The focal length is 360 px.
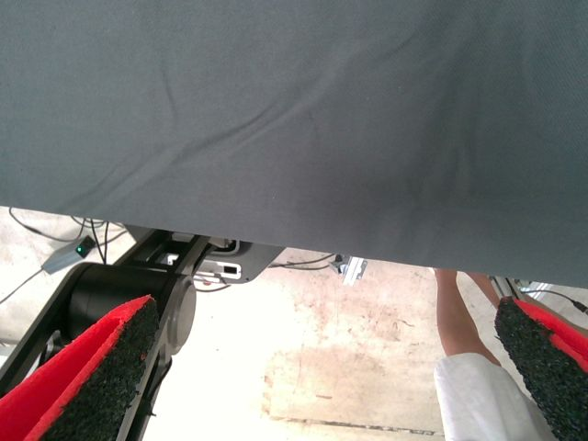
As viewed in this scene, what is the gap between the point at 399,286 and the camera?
1412mm

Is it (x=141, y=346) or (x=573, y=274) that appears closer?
(x=141, y=346)

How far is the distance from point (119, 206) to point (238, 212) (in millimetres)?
78

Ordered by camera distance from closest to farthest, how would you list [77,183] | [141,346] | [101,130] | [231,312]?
[141,346]
[101,130]
[77,183]
[231,312]

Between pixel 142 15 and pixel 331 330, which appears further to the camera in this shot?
pixel 331 330

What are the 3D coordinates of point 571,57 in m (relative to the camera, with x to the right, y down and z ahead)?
(0.128, -0.079, 0.164)

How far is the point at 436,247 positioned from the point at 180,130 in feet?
0.57

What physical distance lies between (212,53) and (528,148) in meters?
0.17

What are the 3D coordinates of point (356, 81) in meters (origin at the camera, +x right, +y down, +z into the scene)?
(0.030, -0.073, 0.176)

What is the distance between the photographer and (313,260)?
1.36 metres

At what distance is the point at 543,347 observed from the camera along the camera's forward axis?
7.7cm

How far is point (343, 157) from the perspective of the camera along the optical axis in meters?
0.20

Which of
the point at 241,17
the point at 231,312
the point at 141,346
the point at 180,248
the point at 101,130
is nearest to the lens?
the point at 141,346

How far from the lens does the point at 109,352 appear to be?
73mm

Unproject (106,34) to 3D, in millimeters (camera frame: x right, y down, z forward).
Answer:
(-93, -94, 170)

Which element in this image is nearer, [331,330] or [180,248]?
[180,248]

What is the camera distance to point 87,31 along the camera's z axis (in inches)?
6.68

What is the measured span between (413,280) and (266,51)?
4.389ft

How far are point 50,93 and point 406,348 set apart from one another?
170.1 centimetres

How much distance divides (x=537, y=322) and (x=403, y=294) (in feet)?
4.68

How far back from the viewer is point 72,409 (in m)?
0.06

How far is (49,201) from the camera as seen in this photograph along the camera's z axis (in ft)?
0.75

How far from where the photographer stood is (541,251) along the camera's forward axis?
22.7 centimetres
